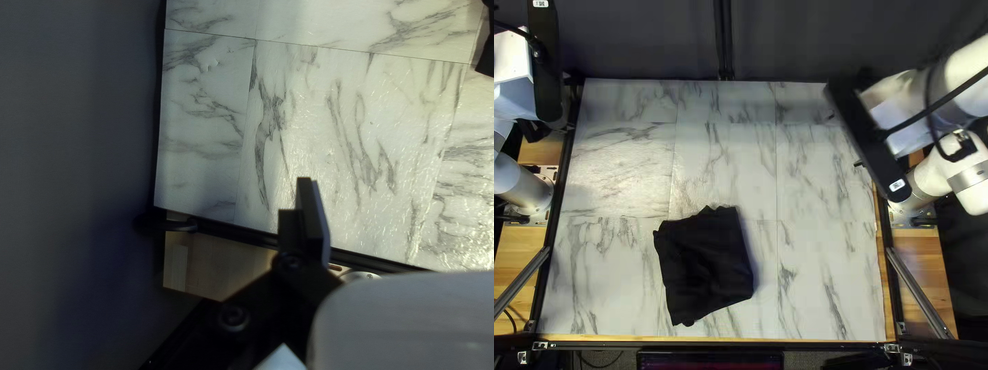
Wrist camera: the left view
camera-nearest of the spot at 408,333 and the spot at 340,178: The spot at 408,333.
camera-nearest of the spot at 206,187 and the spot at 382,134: The spot at 382,134.
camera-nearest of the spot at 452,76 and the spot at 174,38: The spot at 452,76.
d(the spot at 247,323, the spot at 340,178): 51.7 cm.
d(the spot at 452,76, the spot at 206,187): 41.9 cm.
